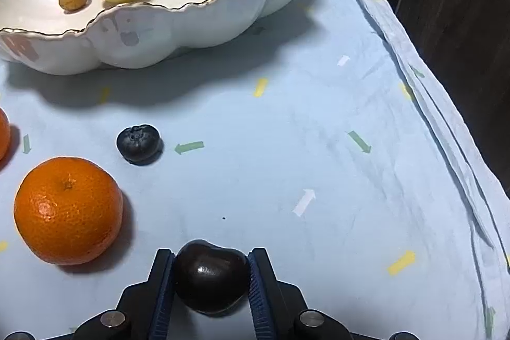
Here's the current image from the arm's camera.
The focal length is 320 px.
After rotating the image 180 degrees, would the dark cherry seen at (210, 274) be shown lower than the blueberry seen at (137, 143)?
Answer: No
Is the blueberry lost if only the right half of the frame is kept?
Answer: Yes
Gust hitting the blueberry on its centre-facing side: would it move left or right in the photo?
Answer: Left
